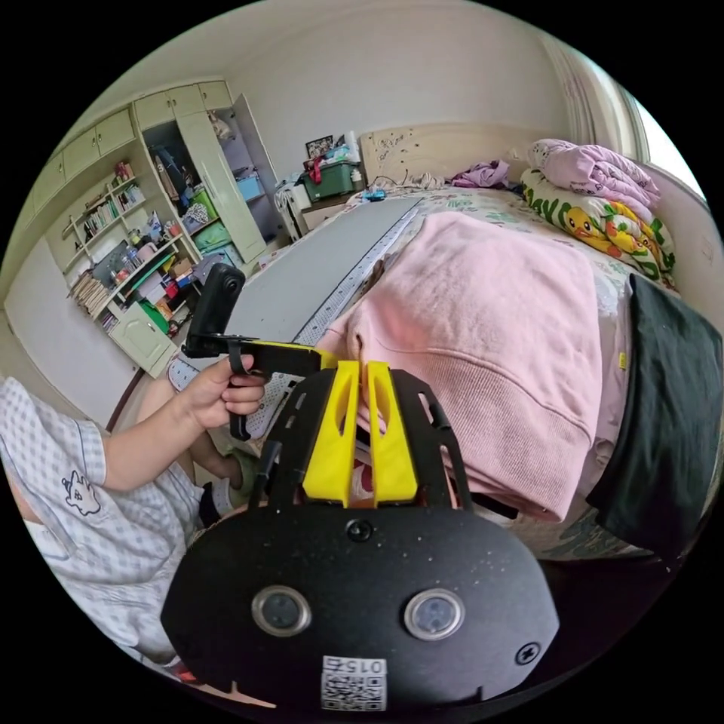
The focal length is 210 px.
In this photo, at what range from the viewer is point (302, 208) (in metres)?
2.698

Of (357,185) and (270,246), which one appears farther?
(270,246)

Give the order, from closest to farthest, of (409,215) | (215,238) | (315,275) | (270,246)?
(315,275)
(409,215)
(215,238)
(270,246)

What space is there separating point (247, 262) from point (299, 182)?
1.735 metres

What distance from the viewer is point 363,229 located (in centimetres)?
124.7

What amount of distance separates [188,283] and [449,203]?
3.692 metres

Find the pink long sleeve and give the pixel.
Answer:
[489, 317]

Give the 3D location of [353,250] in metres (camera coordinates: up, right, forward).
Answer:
(0.612, -0.034, 1.007)

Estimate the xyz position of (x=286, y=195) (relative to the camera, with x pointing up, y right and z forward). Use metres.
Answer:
(2.636, -1.129, 2.490)

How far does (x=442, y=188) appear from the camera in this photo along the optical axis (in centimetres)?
183.8

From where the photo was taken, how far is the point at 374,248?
3.173 ft

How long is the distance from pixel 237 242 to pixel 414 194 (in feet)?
10.115

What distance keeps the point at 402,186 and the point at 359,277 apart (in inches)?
86.72

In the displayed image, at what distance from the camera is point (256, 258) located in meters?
3.523

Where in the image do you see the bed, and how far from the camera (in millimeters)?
(452, 202), 1385 millimeters

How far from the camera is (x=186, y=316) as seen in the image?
3.085 m

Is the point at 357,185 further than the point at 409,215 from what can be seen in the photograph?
Yes

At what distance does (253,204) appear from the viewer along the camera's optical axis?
10.457ft

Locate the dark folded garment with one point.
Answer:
(663,422)

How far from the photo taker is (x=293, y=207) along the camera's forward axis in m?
2.653
